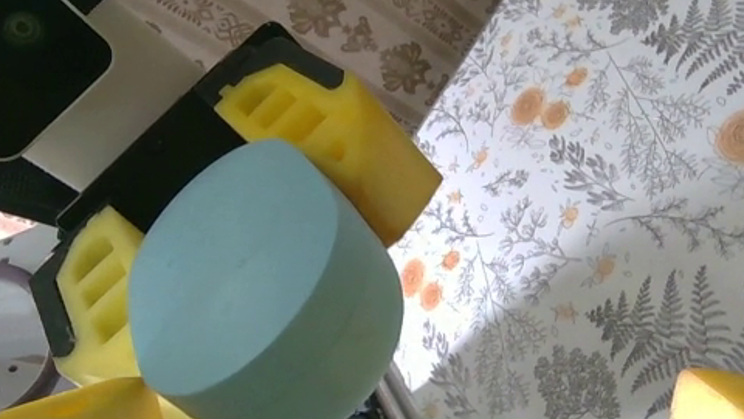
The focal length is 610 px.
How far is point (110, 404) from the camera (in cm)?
8.0
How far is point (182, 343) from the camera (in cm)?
8.5
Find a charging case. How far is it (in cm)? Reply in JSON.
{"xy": [265, 287], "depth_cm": 8.3}
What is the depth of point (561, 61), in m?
0.572
